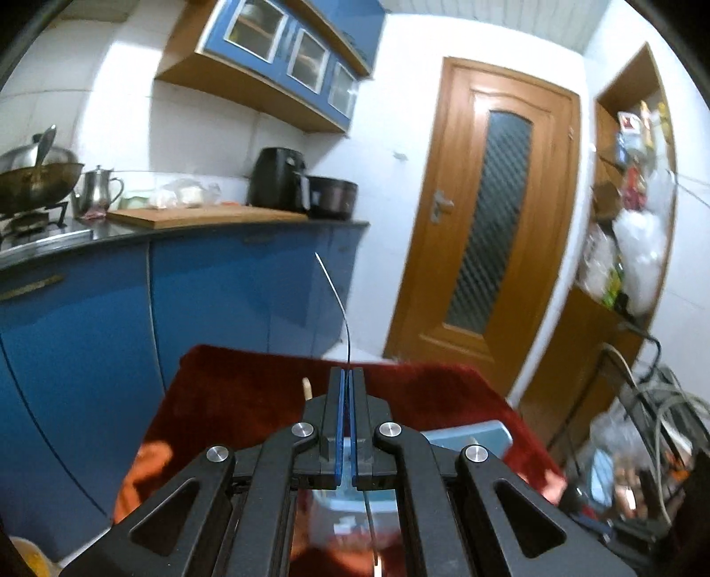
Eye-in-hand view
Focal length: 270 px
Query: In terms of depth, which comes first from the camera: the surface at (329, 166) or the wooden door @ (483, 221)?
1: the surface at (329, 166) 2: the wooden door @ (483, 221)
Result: 2
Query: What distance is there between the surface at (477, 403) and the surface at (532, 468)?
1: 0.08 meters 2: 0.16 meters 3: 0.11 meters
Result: 2
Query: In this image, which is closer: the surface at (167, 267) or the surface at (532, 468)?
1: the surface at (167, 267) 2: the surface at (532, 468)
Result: 2
